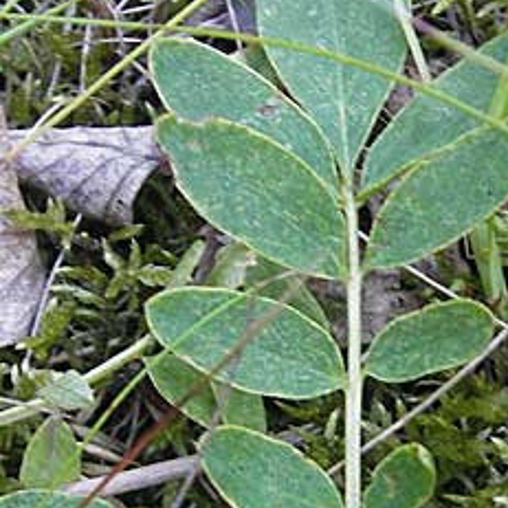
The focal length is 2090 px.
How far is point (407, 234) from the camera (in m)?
0.197
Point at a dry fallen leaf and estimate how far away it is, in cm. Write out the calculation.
Position in the image: (91, 168)
Opposite edges: (16, 161), (150, 172)
Apparent size = √((150 - 16)² + (172 - 161)²) = 134 px
Physical size ≈ 1.5 cm
Distance from the camera = focal length · physical size / apparent size = 2090 · 1.5 / 134 = 23.4 cm
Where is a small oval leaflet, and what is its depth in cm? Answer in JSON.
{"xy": [330, 9], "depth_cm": 20.4}
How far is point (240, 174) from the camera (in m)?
0.195
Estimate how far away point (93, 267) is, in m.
0.227
